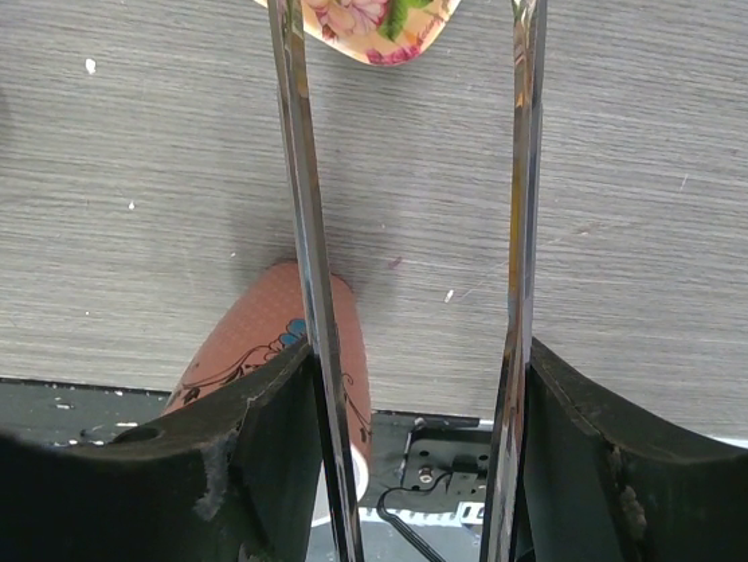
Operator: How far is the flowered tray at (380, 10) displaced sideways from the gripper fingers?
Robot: left 1.7 centimetres
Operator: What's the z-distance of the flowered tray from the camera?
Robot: ~19.3 centimetres
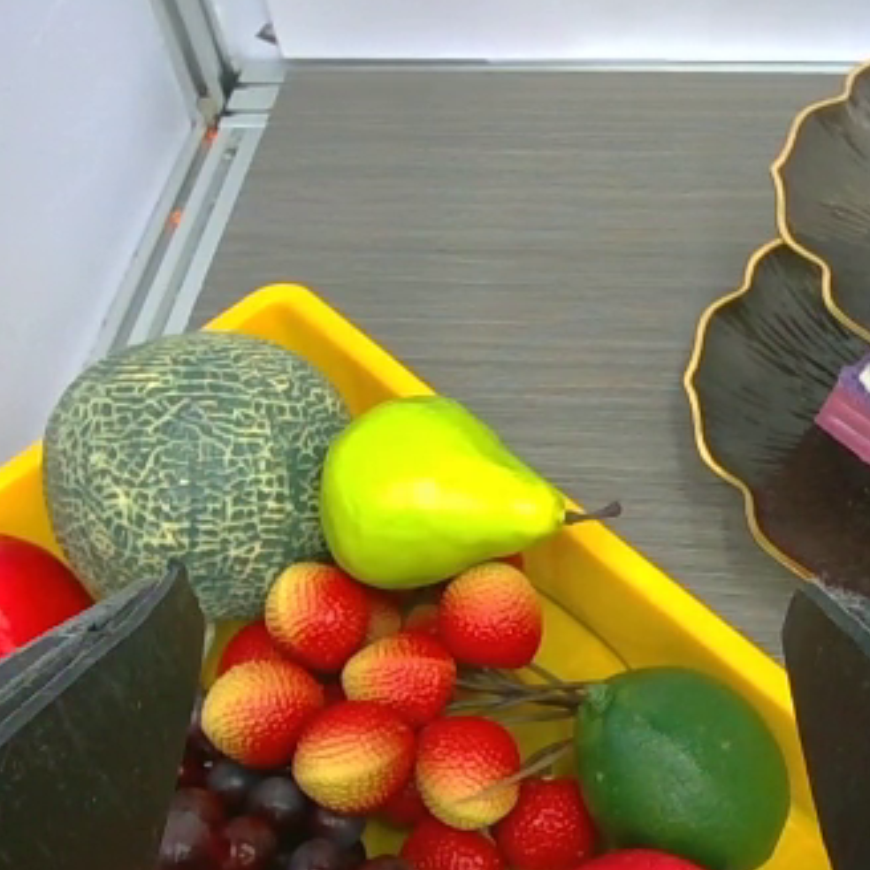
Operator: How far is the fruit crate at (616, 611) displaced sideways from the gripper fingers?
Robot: right 4.0 centimetres
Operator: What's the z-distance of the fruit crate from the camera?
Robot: ~39.7 centimetres
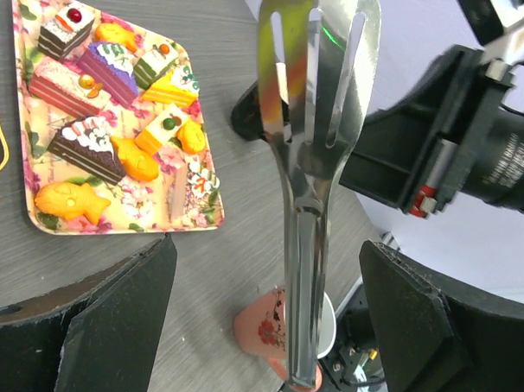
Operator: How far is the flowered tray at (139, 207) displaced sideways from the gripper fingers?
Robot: left 14.8 centimetres
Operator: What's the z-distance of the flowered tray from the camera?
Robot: ~37.5 centimetres
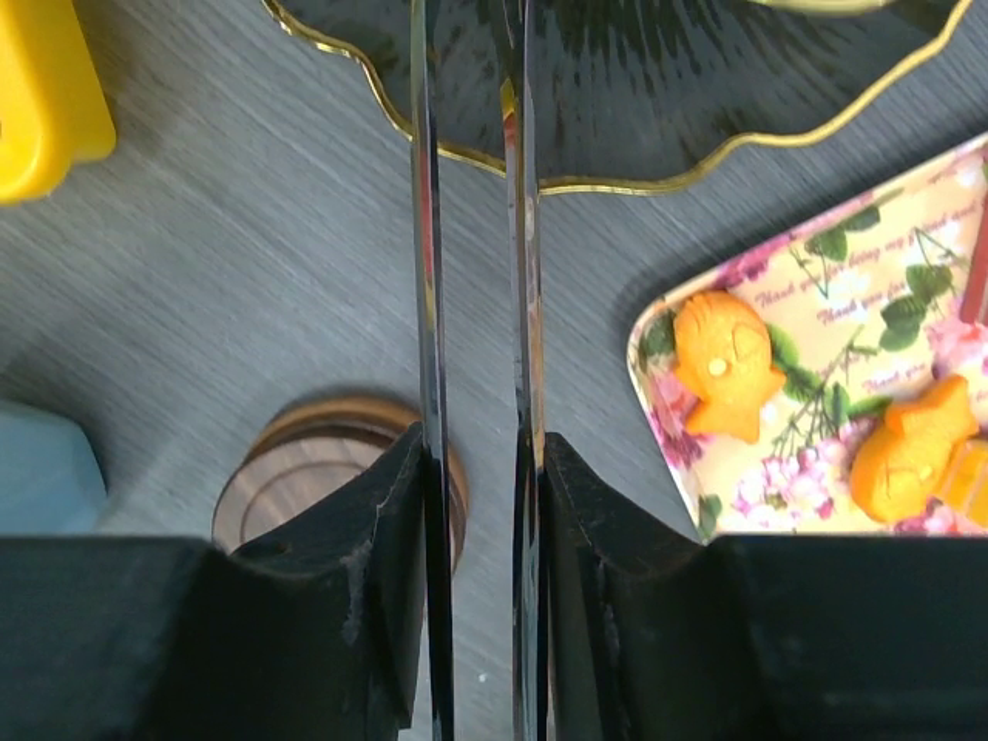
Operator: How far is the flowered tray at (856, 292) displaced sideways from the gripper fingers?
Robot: right 14.0 centimetres
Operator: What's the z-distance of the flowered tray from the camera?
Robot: ~23.0 centimetres
